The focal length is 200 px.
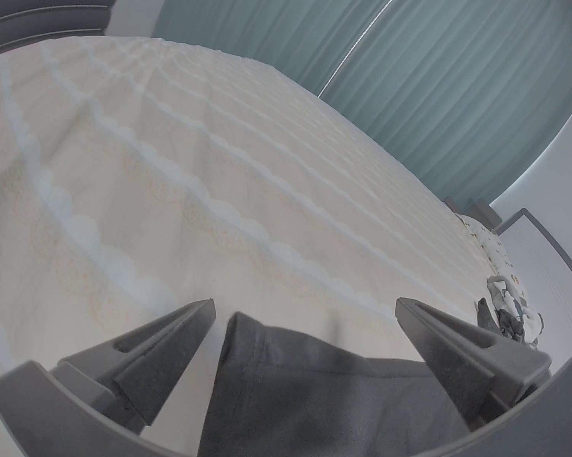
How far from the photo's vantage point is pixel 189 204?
135mm

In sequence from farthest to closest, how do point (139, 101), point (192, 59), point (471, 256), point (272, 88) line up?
point (471, 256) → point (272, 88) → point (192, 59) → point (139, 101)

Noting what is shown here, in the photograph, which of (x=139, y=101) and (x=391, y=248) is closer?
(x=139, y=101)

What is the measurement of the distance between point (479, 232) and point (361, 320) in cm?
132.2

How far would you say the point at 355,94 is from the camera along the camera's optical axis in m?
1.11

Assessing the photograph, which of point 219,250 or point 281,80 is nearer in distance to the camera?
point 219,250

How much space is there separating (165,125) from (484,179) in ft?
6.74

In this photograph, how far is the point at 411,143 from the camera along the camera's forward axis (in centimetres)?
118.6

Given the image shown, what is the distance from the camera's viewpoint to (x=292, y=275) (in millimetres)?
147

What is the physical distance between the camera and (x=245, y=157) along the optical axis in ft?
0.68

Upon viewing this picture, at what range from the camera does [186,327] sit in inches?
2.93

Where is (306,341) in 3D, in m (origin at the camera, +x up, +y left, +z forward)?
(-0.070, -0.011, 0.113)

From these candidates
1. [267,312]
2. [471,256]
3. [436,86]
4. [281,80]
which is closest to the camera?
[267,312]

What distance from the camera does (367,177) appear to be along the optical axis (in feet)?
1.32

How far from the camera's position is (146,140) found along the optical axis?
14.4 cm

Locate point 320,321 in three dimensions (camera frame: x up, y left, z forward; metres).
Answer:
(-0.067, -0.024, 0.133)

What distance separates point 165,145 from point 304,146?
0.750 feet

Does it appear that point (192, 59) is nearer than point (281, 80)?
Yes

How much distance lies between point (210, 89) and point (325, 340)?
384mm

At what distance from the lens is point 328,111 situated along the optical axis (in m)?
0.75

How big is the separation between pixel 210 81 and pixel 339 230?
0.36m

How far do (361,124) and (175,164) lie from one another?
142.4cm

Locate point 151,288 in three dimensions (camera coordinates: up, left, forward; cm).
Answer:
(-3.2, 7.1, 9.2)
